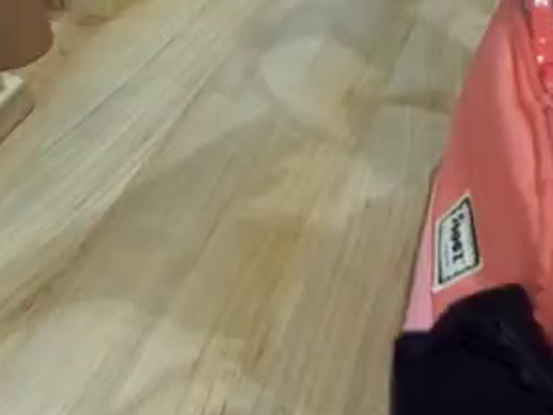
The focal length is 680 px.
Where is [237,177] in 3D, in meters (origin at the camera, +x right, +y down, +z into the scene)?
(-0.017, -0.013, 0.319)

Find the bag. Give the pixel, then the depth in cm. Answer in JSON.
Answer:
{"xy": [552, 172], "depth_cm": 19.5}

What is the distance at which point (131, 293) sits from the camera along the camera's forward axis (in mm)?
271

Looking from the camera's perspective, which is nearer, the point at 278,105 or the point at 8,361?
the point at 8,361

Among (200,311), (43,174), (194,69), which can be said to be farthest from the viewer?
(194,69)

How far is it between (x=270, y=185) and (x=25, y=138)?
115 millimetres

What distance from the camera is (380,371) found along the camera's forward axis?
24.5 cm

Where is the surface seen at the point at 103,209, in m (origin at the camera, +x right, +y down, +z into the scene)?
(-0.072, 0.001, 0.304)

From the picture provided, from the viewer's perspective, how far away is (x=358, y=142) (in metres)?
0.339

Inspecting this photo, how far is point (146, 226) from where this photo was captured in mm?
297

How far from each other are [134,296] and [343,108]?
0.501ft

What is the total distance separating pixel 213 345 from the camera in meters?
0.254

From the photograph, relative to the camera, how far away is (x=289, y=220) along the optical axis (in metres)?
0.299

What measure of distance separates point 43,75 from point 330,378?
8.92 inches

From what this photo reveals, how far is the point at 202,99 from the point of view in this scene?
0.361m

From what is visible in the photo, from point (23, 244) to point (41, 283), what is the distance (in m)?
0.023

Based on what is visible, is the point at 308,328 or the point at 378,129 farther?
the point at 378,129

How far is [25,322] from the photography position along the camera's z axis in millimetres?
262
